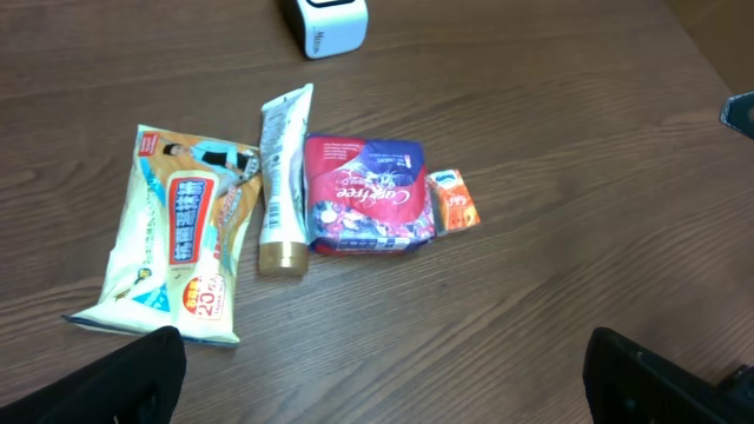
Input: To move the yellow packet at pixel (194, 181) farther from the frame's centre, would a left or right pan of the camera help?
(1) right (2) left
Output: (1) right
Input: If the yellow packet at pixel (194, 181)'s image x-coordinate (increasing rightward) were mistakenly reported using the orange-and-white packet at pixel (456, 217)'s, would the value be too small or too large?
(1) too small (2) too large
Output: (2) too large
